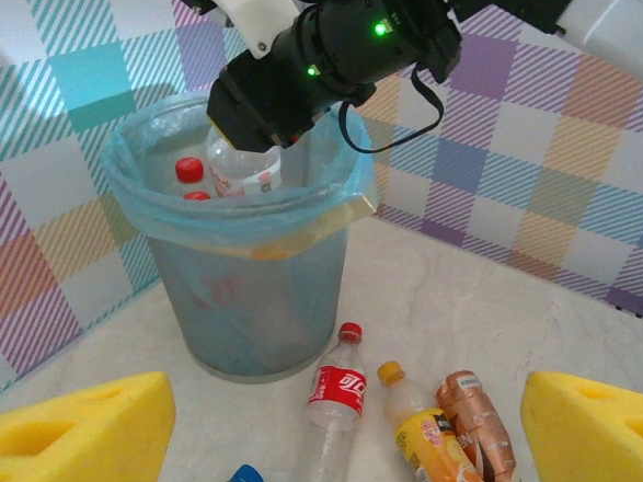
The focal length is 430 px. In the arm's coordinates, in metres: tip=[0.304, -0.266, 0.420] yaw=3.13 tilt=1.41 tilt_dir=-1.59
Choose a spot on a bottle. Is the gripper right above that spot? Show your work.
Bottle: pixel (334, 405)
Going straight down, the gripper lands: below the image
Offset right in the image ≈ 0.002 m
Offset up in the image ≈ 0.211 m
Image right, in the arm's axes = (cos(yaw), sin(yaw)) = (cos(3.13), sin(3.13)) = (-1.000, 0.012)
Image up, in the arm's axes = (-sin(yaw), cos(yaw)) = (-0.012, -1.000)
Move = offset right × image right + offset up × image up = 0.002 × (-1.000, 0.012) + 0.211 × (-0.012, -1.000) = (-0.005, -0.211) m
Goal = tip + move = (0.304, -0.266) + (-0.005, -0.211) = (0.299, -0.477) m
Length of the move = √((-0.005)² + (-0.211)²) = 0.211 m
Lined up (within 0.02 m)? 0.211 ≥ 0.02, so no
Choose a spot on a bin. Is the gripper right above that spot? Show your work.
Bin: pixel (249, 264)
Going straight down, the gripper lands: below the image
Offset right in the image ≈ -0.080 m
Offset up in the image ≈ 0.246 m
Image right, in the arm's axes = (cos(yaw), sin(yaw)) = (cos(3.13), sin(3.13)) = (-1.000, 0.012)
Image up, in the arm's axes = (-sin(yaw), cos(yaw)) = (-0.012, -1.000)
Move = offset right × image right + offset up × image up = -0.080 × (-1.000, 0.012) + 0.246 × (-0.012, -1.000) = (0.077, -0.247) m
Goal = tip + move = (0.304, -0.266) + (0.077, -0.247) = (0.381, -0.513) m
Length of the move = √(0.077² + (-0.247)²) = 0.259 m
Lined up (within 0.02 m)? 0.259 ≥ 0.02, so no
